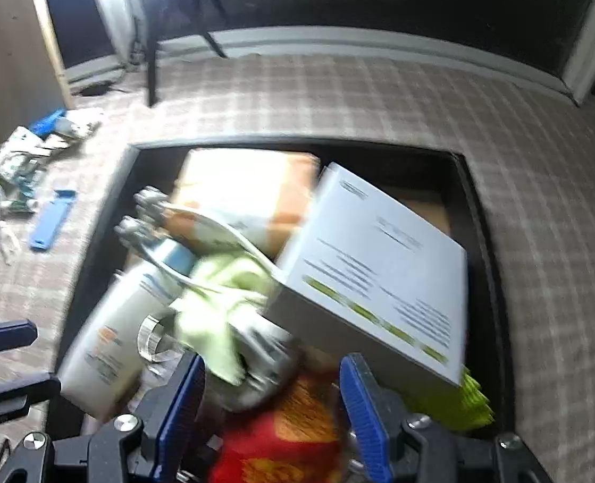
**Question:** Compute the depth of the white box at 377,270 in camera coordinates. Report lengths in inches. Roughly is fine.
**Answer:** 7 inches.

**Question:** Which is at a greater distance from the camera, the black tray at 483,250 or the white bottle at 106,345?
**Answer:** The black tray.

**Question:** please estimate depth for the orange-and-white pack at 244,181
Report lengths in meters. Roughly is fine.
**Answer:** 0.24 meters.

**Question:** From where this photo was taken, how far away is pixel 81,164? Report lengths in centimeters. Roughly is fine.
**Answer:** 34 centimeters.

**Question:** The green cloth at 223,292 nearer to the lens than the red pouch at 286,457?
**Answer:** No.

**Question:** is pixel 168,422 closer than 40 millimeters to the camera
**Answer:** No.

